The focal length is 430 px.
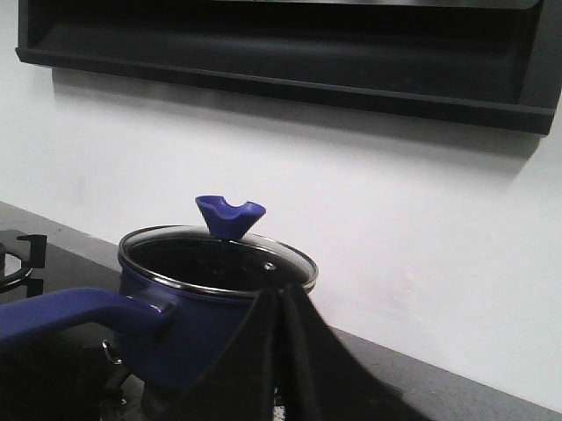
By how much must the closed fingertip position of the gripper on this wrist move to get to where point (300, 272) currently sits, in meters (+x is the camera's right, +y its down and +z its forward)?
(0.013, 0.030, 0.254)

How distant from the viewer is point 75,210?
0.867 meters

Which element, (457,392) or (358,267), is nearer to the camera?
(457,392)

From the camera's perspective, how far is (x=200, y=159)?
0.720 metres

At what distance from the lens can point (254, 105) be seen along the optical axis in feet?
2.184

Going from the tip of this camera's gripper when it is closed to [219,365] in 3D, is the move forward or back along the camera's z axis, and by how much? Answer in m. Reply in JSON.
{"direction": "back", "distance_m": 0.042}

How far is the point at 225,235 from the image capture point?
0.361 meters

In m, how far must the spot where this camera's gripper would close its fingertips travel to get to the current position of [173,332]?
0.207

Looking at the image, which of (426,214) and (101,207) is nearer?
(426,214)

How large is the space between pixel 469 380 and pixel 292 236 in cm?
29.8

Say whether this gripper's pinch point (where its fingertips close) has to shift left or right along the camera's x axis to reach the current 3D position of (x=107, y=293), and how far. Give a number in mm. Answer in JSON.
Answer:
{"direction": "left", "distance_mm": 104}

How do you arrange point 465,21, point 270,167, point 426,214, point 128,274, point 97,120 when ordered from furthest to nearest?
1. point 97,120
2. point 270,167
3. point 426,214
4. point 465,21
5. point 128,274

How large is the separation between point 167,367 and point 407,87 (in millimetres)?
405

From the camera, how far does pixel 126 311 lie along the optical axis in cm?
25.8

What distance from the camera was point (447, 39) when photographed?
0.505m

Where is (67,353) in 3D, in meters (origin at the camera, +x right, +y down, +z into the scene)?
(-0.229, 0.160, 0.456)

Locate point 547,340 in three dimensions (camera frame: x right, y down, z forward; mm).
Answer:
(313, 166, 516)

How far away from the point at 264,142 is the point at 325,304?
262mm

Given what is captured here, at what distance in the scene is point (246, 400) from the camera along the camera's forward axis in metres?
0.064

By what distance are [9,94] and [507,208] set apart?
978 mm

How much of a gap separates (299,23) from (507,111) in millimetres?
286

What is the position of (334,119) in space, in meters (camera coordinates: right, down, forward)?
(0.070, -0.116, 0.610)

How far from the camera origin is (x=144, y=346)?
1.011 feet

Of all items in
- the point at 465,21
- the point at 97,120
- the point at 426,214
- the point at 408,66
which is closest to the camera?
the point at 465,21

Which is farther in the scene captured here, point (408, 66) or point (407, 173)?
point (407, 173)

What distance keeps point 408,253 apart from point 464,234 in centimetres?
7.4

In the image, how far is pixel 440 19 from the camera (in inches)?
19.22
